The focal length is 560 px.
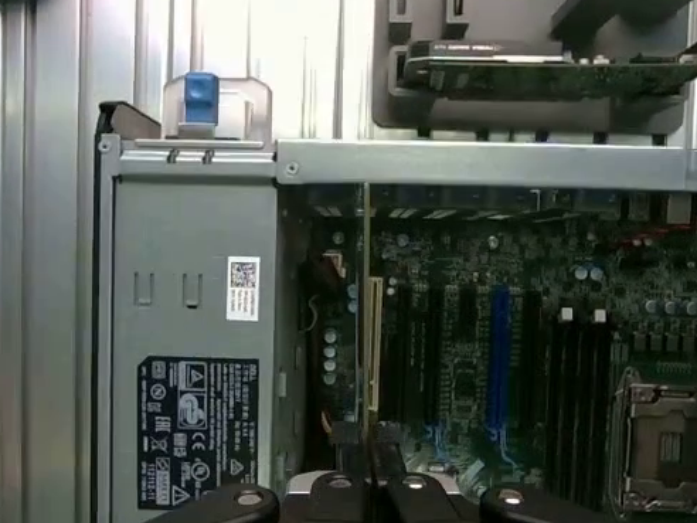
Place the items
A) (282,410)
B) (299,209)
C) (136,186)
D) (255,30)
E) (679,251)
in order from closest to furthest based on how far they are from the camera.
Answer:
(136,186), (282,410), (299,209), (679,251), (255,30)

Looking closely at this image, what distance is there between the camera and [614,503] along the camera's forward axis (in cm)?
36.5

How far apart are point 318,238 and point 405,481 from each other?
264 mm

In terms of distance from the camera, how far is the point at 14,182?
0.39 metres

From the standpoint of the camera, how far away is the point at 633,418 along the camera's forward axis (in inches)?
14.22

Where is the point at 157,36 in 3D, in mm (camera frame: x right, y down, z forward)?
(-133, -157, 388)

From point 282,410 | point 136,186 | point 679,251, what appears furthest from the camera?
point 679,251

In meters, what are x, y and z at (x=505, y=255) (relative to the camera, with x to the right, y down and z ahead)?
(0.102, -0.004, 0.366)

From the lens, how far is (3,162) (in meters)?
0.39

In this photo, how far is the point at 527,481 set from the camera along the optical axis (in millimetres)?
368

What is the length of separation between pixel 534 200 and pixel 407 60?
0.12m

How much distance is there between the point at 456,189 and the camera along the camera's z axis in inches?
9.67

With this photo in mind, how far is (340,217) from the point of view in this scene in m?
0.37

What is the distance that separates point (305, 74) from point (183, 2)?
0.326 feet

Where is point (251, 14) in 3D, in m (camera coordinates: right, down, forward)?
(-0.067, -0.170, 0.385)

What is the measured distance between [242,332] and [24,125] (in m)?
0.28

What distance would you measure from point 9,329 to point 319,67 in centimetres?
29.1

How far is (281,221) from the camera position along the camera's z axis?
233 mm

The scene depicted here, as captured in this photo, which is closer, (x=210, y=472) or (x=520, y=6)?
(x=210, y=472)

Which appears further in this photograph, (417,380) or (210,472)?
(417,380)

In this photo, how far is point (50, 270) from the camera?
0.40m

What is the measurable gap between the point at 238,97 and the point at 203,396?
13.1cm
